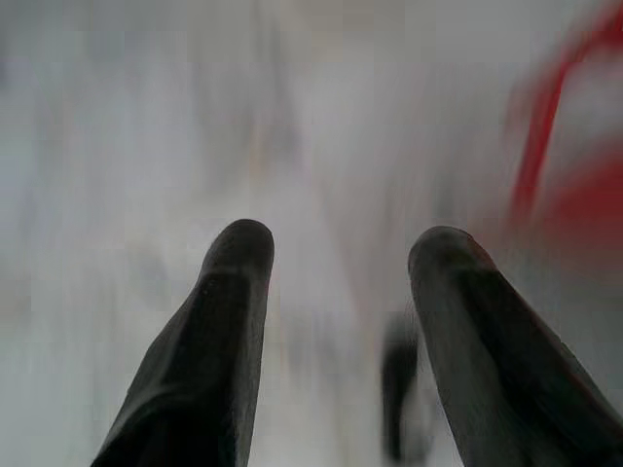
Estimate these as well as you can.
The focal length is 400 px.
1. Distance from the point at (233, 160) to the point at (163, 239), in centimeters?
16.9 cm
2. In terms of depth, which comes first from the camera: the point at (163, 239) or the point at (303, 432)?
The point at (303, 432)
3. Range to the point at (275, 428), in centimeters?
52.8 cm
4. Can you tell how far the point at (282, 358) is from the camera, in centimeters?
54.8 cm
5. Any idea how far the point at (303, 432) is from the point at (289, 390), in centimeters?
5.6 cm
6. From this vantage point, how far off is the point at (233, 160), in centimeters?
63.6 cm
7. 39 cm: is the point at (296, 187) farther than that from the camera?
Yes
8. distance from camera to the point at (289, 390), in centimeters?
53.8 cm
